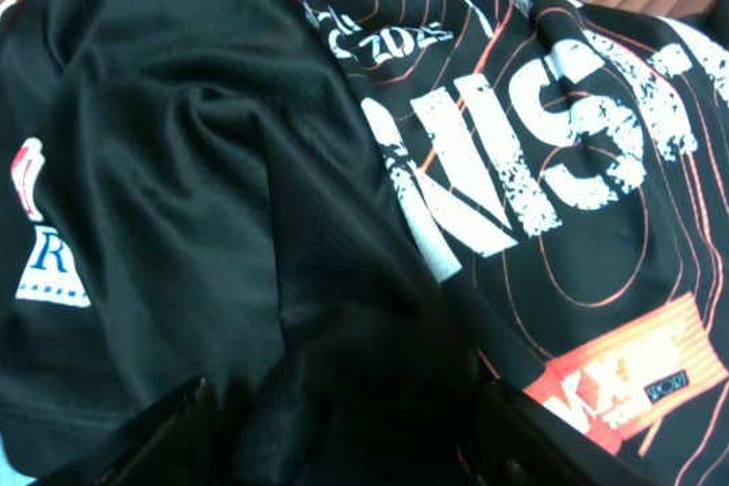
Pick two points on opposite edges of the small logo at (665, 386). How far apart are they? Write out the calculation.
Physical span ~ 1.2 cm
Endpoints: (647, 396), (686, 377)
Span in the image = sqrt((686 - 647)**2 + (396 - 377)**2) = 43 px
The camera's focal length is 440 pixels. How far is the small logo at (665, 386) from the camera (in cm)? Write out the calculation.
Distance = focal length * physical span / span in the image = 440 * 1.2 / 43 = 12.3 cm
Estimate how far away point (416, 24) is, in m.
0.142
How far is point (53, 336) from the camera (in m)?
0.126
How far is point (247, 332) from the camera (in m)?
0.114
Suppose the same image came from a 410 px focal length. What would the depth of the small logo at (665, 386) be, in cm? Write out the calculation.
Distance = focal length * physical span / span in the image = 410 * 1.2 / 43 = 11.4 cm
